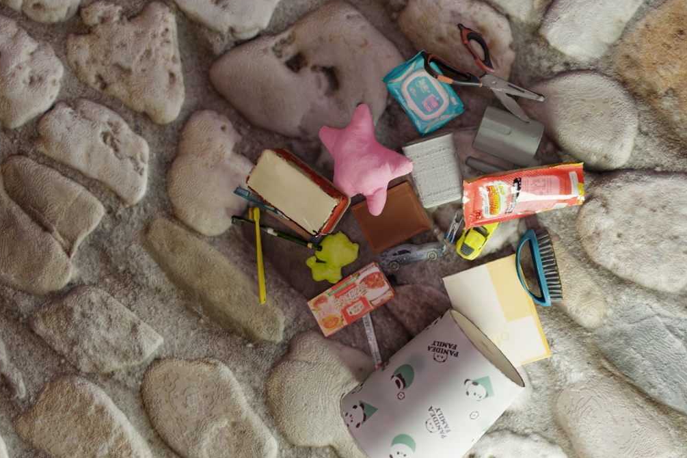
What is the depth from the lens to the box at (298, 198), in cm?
109.1
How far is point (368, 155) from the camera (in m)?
1.070
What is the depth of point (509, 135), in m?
1.052
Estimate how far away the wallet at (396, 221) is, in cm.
114.6
